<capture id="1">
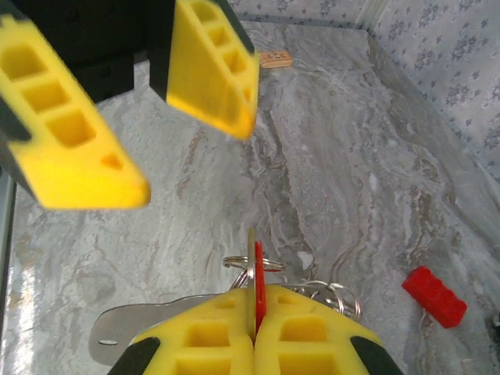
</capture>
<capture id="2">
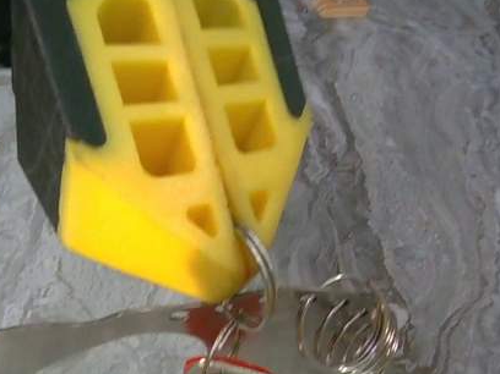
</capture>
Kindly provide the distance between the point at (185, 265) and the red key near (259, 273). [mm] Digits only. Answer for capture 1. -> 253
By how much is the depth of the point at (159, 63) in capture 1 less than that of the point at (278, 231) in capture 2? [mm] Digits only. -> 197
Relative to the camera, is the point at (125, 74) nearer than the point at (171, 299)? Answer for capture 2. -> yes
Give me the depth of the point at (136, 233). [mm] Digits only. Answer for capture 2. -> 86
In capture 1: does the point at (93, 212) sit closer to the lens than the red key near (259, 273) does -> no
